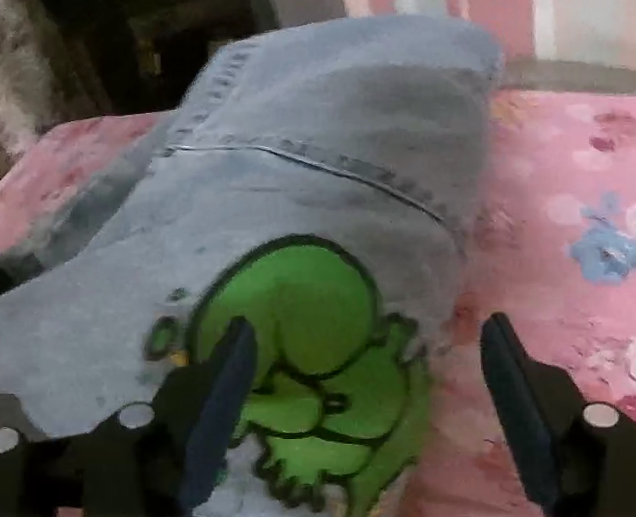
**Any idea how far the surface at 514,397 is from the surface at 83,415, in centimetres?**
12.1 centimetres

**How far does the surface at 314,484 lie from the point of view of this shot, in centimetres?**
13.2 centimetres

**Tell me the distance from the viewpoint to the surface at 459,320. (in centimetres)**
21.9 centimetres

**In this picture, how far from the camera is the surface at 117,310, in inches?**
5.8 inches

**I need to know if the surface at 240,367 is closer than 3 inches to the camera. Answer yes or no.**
No

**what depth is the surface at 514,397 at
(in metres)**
0.089 metres

